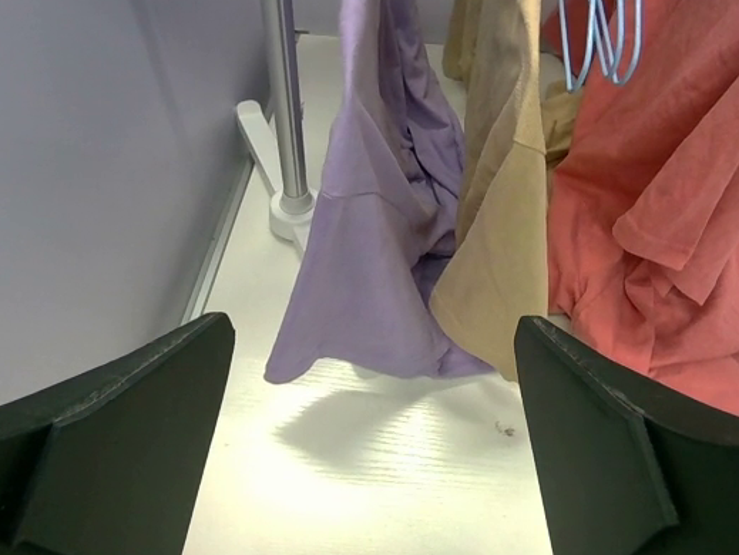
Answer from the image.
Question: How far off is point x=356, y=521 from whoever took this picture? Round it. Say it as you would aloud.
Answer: Forty-three centimetres

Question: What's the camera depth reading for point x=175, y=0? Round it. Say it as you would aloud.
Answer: Forty-eight centimetres

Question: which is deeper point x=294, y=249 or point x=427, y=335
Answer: Point x=294, y=249

